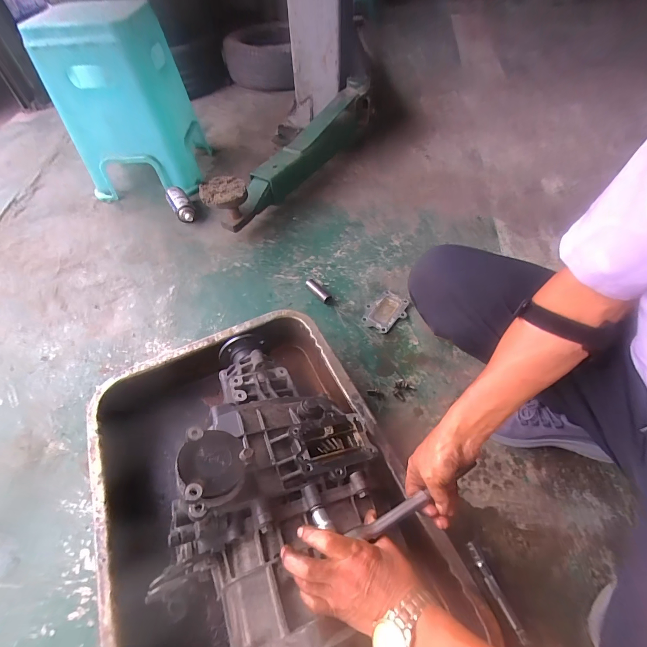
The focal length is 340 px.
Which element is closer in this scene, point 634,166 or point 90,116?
point 634,166

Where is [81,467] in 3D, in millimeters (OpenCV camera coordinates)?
(-447, 266, 619)

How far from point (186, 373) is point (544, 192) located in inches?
47.93

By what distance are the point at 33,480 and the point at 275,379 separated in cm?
47.7

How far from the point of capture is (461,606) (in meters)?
0.487

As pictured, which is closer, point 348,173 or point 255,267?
point 255,267

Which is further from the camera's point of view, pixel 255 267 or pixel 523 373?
pixel 255 267

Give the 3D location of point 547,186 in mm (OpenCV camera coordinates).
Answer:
(749, -458, 1120)

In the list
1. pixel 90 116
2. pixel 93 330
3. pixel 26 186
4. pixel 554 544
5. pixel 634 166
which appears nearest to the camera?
pixel 634 166

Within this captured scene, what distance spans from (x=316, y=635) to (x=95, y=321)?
0.815 meters

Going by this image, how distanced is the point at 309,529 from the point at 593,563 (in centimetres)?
47.1

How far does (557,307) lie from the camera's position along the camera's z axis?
1.138ft

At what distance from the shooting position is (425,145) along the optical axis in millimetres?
1271

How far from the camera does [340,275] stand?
913mm

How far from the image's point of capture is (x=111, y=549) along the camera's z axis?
463mm

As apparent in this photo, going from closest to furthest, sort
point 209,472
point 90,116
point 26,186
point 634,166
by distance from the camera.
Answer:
1. point 634,166
2. point 209,472
3. point 90,116
4. point 26,186

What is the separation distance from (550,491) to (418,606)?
39.1 centimetres

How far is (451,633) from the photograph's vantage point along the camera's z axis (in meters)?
0.292

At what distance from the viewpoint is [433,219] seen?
1.007m

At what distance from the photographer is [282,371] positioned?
1.997 ft

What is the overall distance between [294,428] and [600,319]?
38.2 cm

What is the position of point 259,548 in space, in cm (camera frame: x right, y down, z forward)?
(-7.3, 25.3, 37.7)

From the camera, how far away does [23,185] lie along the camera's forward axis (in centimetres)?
113.7
